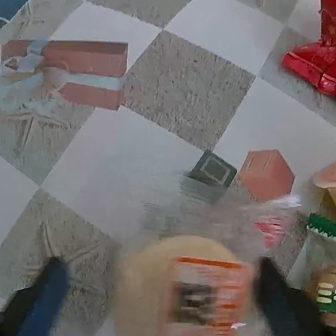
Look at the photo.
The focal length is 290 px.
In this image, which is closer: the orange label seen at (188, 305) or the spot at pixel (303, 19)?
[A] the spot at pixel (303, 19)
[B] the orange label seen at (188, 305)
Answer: B
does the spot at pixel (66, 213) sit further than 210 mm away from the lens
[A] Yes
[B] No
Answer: B
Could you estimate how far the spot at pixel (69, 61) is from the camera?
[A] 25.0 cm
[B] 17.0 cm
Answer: B
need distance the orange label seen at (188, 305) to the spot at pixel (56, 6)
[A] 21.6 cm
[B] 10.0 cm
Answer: A
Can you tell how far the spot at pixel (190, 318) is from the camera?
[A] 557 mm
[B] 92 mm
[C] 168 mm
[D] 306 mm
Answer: B
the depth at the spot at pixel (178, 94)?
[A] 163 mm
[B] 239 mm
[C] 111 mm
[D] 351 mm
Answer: A
